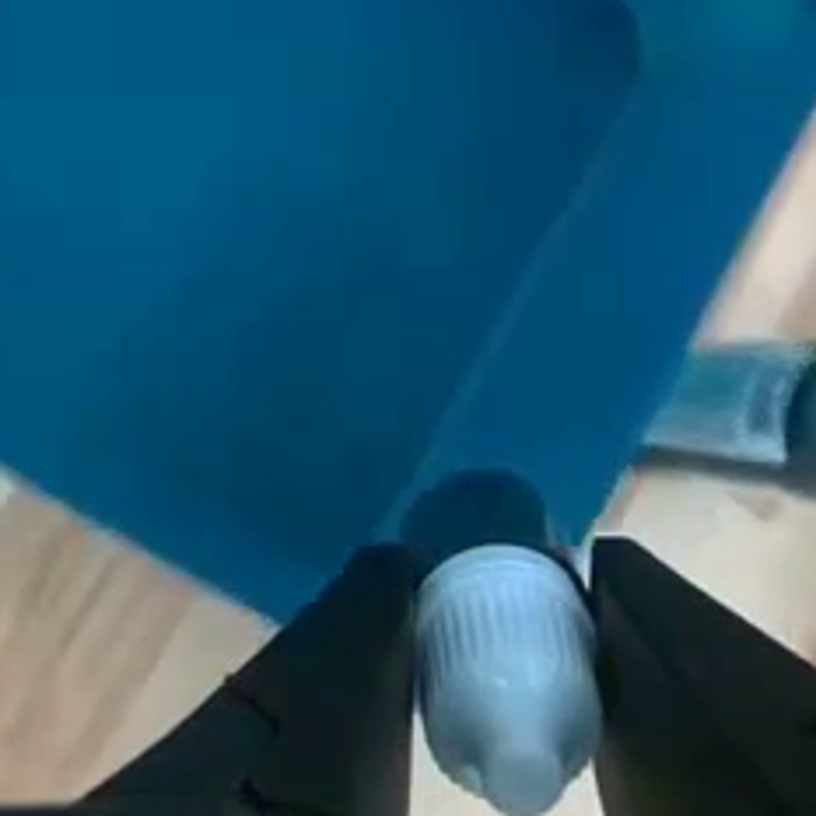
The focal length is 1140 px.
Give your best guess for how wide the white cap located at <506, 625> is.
roughly 1.4 cm
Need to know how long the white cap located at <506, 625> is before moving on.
roughly 2.2 cm
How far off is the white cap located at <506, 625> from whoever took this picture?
roughly 9.1 cm
